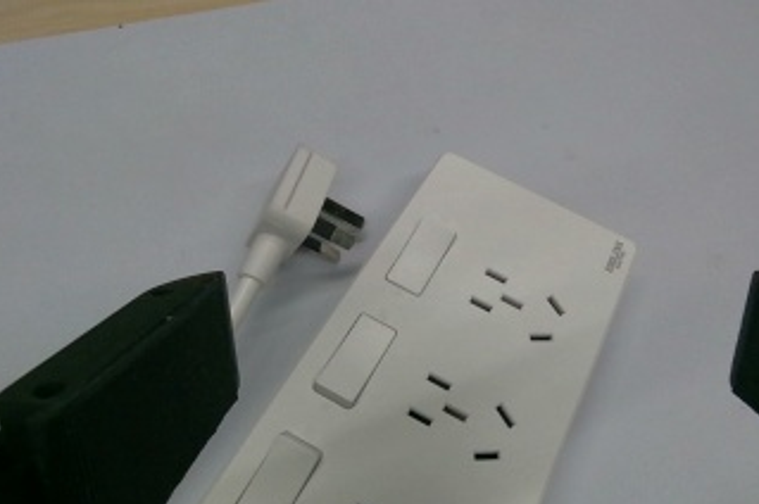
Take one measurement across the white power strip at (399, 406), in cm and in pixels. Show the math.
True size ~ 8.4 cm
Edge pixels: (312, 347), (539, 503)
Size in pixels = sqrt((539 - 312)**2 + (503 - 347)**2) = 275 px
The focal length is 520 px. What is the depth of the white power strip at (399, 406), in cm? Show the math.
Distance = focal length * true size / size in pixels = 520 * 8.4 / 275 = 15.9 cm
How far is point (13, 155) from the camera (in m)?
0.208
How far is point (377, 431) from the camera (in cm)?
15.5
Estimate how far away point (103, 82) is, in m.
0.230
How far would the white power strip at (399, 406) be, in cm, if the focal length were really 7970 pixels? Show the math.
Distance = focal length * true size / size in pixels = 7970 * 8.4 / 275 = 243.4 cm
